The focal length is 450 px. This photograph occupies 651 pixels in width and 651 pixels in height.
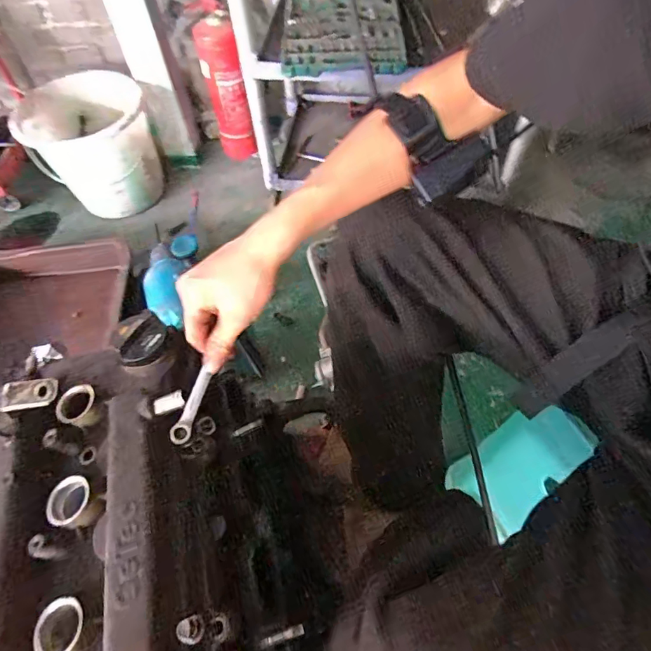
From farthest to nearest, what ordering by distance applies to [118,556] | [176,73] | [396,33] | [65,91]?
[176,73] > [65,91] > [396,33] > [118,556]

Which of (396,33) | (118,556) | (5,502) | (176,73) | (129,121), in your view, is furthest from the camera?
(176,73)

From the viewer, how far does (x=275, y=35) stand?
42.46 inches

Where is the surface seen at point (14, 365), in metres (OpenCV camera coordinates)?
(-0.723, 0.090, 1.088)

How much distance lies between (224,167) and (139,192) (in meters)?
0.293

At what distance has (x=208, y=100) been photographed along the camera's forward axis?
1585 millimetres

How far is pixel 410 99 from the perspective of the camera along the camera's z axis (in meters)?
0.362

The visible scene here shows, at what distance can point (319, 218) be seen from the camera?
38.1 centimetres

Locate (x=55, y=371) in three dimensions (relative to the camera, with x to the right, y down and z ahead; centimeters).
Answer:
(-65.1, 10.9, 112.7)

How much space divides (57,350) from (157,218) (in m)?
0.492

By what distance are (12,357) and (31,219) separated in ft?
1.953

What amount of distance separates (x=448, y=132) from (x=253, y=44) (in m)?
0.873

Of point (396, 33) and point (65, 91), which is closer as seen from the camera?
point (396, 33)

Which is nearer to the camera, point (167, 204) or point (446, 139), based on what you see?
point (446, 139)

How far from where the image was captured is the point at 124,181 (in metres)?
1.313

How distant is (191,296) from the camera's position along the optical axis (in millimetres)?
380

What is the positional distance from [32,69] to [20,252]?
679 millimetres

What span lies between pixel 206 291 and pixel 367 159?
0.173 meters

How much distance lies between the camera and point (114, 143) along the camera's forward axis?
1.197 metres

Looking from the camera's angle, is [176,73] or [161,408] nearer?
[161,408]

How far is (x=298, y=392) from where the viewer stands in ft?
3.361

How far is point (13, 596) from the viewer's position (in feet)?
1.123

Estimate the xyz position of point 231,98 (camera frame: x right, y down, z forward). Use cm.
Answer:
(-29.2, -70.9, 139.5)
